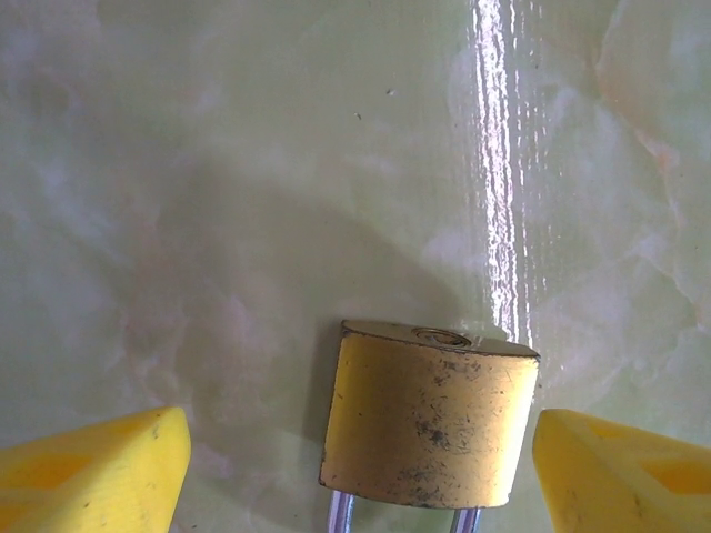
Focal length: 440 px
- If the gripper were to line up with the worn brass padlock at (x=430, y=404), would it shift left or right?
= right
